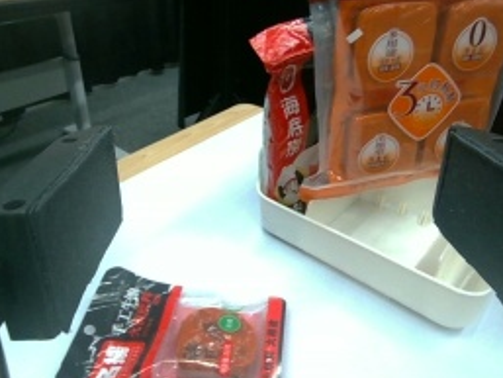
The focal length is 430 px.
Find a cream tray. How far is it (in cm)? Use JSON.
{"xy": [427, 281], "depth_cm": 32.3}
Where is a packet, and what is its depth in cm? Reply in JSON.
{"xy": [169, 345], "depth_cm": 30.6}
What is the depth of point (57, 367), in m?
0.308
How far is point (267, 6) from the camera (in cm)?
148.7
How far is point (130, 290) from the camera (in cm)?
35.3
